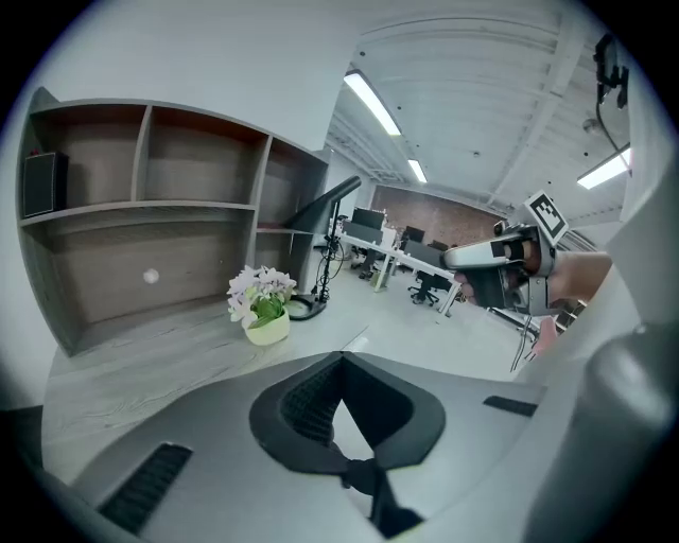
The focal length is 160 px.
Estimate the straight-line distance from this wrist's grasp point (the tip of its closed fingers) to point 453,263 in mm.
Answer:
168

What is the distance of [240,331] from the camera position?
1.359 feet

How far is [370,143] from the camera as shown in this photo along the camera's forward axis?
2805 mm

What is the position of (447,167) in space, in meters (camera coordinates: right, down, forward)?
(2.388, -2.335, 2.762)

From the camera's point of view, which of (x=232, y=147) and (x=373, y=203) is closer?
(x=232, y=147)

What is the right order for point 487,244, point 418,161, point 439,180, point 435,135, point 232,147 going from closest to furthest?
point 487,244 < point 232,147 < point 435,135 < point 418,161 < point 439,180

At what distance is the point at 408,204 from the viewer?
4.36m

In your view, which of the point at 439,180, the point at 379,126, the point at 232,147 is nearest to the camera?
the point at 232,147

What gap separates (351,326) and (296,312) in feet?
0.69

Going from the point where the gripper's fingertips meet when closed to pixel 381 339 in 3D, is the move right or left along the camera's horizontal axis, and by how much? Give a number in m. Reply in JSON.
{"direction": "right", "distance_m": 0.421}

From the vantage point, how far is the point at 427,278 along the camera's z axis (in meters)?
2.43

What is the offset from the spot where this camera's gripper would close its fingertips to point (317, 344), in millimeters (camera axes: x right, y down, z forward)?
(-72, 163, 346)

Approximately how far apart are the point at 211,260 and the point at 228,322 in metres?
0.23

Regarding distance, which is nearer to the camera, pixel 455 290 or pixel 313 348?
pixel 313 348

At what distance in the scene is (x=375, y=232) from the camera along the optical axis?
2553mm

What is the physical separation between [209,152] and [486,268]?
693mm

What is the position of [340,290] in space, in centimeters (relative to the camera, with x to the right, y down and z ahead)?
(1.6, 25.8, 232.9)

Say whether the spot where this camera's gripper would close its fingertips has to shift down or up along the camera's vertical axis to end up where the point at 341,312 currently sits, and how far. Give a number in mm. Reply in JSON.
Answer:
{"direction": "down", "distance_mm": 111}

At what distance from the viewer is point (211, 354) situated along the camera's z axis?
311 millimetres

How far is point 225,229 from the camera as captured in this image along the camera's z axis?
475 millimetres

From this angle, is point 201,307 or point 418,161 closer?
point 201,307

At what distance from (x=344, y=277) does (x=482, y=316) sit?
2.95 m

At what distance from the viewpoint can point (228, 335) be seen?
0.39 meters

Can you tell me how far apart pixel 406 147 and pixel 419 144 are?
320 mm

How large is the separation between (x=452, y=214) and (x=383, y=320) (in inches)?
153.04

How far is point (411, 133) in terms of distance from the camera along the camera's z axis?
2.15 m

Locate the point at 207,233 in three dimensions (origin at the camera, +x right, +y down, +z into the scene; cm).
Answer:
(-43.0, -12.7, 43.1)
